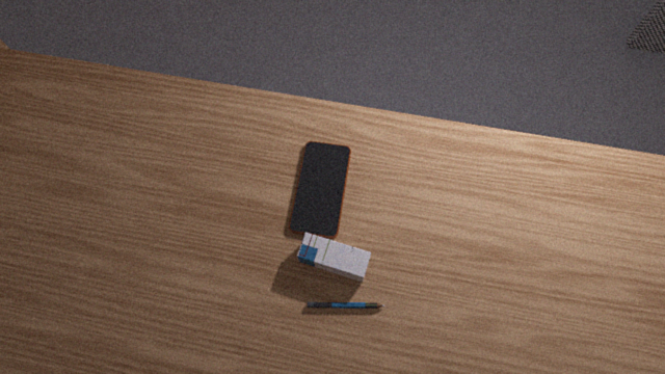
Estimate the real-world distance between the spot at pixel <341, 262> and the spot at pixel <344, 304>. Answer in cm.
5.9 cm
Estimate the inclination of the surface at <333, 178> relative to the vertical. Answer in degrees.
90°
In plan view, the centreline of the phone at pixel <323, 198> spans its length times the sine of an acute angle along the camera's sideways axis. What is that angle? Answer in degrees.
12°
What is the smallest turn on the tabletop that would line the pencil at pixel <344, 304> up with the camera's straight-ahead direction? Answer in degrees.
86°
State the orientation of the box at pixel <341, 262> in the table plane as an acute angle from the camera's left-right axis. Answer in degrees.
18°
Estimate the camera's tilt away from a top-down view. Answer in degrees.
23°
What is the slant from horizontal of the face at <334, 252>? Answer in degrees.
0°
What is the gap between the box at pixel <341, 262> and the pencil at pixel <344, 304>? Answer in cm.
2.9 cm
